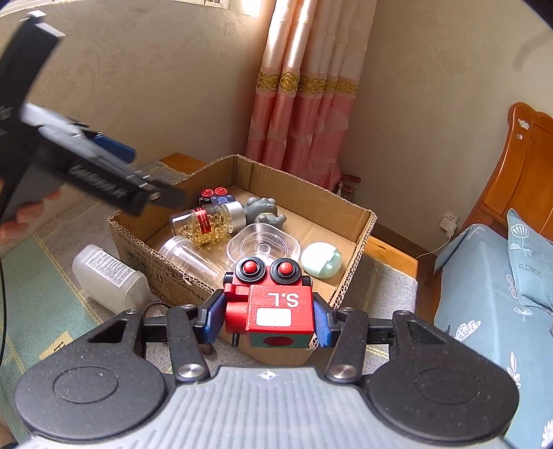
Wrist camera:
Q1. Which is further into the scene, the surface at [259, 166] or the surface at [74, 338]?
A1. The surface at [259, 166].

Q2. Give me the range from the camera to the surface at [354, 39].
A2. About 67 cm.

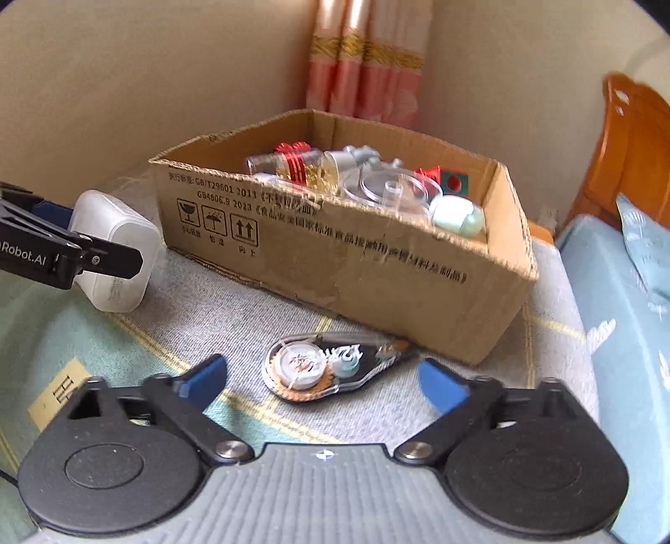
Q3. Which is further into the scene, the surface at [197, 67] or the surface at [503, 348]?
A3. The surface at [197, 67].

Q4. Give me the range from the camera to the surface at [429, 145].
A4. About 33 cm.

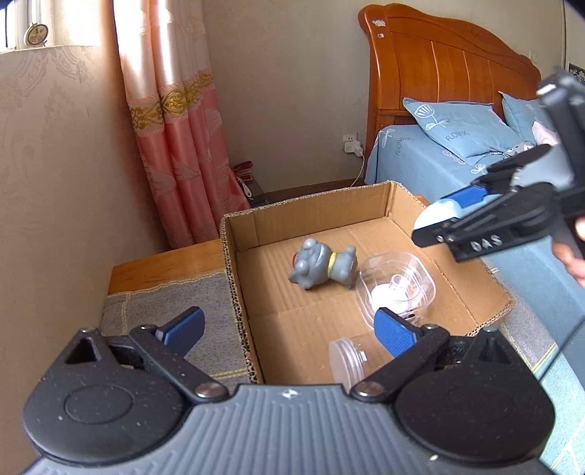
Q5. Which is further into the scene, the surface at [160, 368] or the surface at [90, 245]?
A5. The surface at [90, 245].

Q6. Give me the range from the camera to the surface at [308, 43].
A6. About 98 cm.

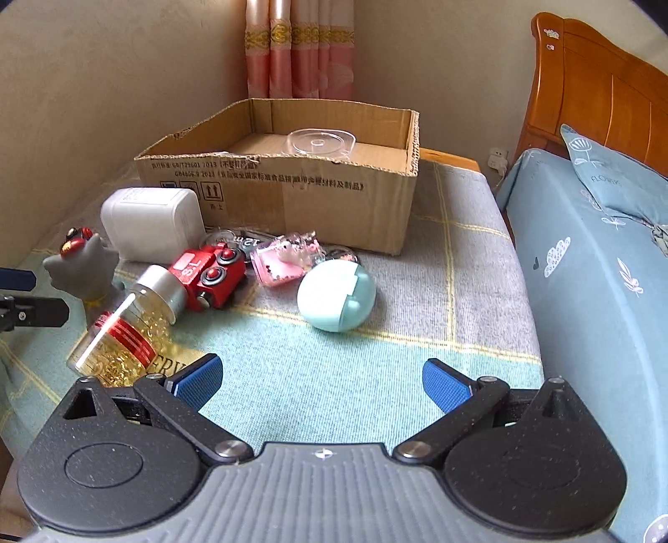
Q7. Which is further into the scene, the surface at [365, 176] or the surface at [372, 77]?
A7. The surface at [372, 77].

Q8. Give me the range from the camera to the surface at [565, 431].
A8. About 5 cm.

